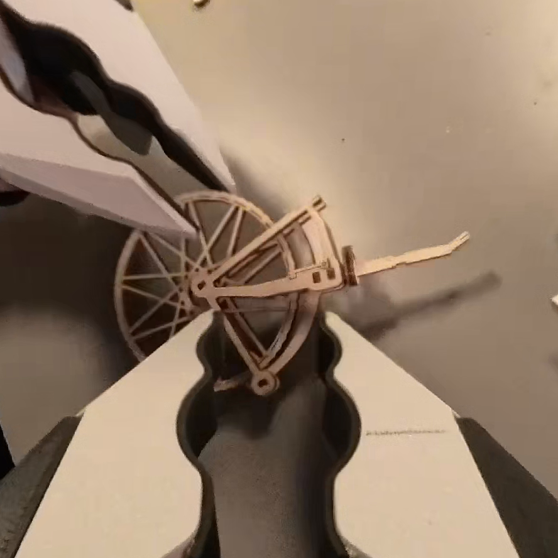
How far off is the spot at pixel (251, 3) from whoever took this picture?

Depth: 27.1 centimetres.

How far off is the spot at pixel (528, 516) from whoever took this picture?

Depth: 7.1 centimetres.

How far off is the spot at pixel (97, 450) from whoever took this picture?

Depth: 8.3 centimetres.

